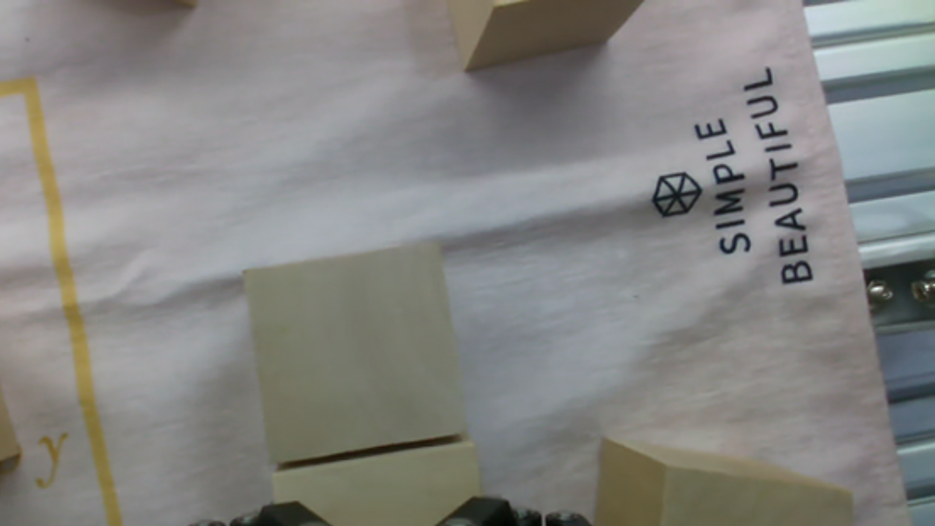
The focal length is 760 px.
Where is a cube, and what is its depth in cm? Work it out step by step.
Position in the image: (350, 312)
Opposite edges: (257, 368), (453, 338)
Size in pixels = √((453 − 257)² + (368 − 338)²) = 198 px
Actual size ≈ 5.8 cm
Depth = focal length × actual size ÷ size in pixels = 760 × 5.8 ÷ 198 = 22.3 cm
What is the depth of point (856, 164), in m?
0.301
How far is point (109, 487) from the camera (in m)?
0.275
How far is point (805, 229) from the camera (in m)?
0.291
